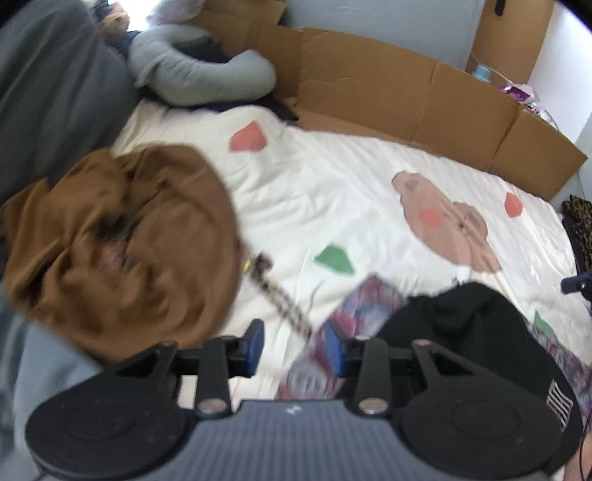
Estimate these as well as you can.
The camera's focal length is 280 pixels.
The camera sees the patterned cloth at (x=365, y=305) at a depth of 245 millimetres.
Between the brown garment at (x=118, y=244) and the surface at (x=468, y=196), the lens is nearest to the brown garment at (x=118, y=244).
From the viewpoint of this photo, the surface at (x=443, y=228) is 396 millimetres away.
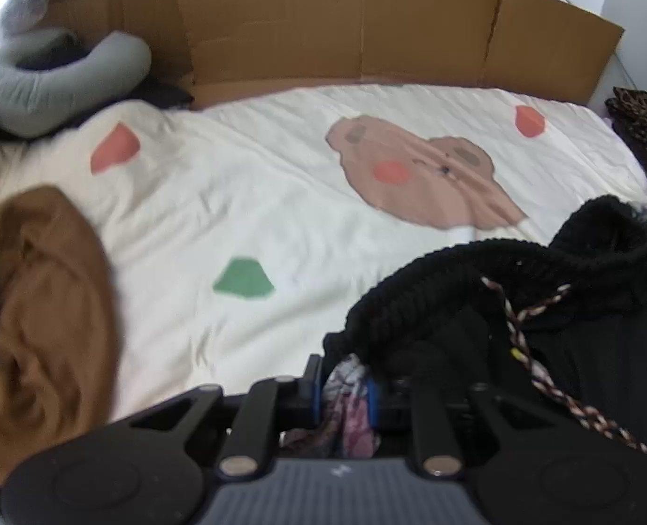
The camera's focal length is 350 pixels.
The camera sees the cream bedspread at (x=260, y=204) at a depth of 335 millimetres.
Between the surface at (x=166, y=187) and the surface at (x=177, y=382), the lens is nearest to the surface at (x=177, y=382).
From the viewpoint of this photo, the surface at (x=202, y=5) is 426 millimetres away.
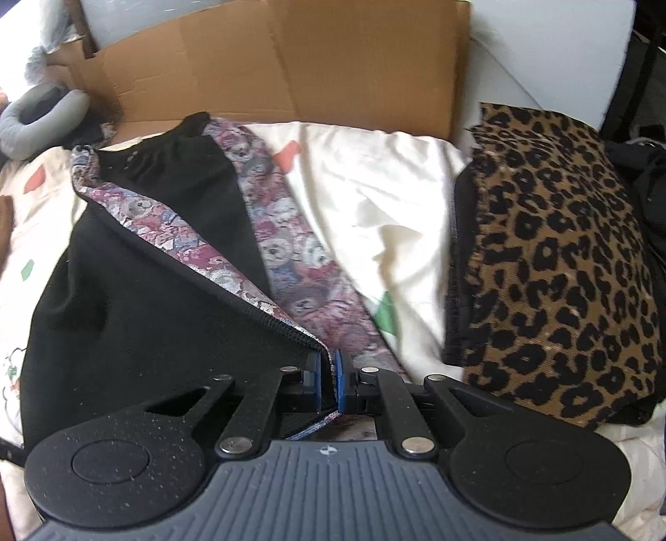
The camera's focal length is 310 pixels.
The camera sees the surface at (x=286, y=176) at a depth of 340 millimetres.
Between the surface at (x=530, y=320) and the surface at (x=430, y=193), the lens is nearest to the surface at (x=530, y=320).
From the viewpoint of this photo, the surface at (x=521, y=338) is 175 millimetres away.
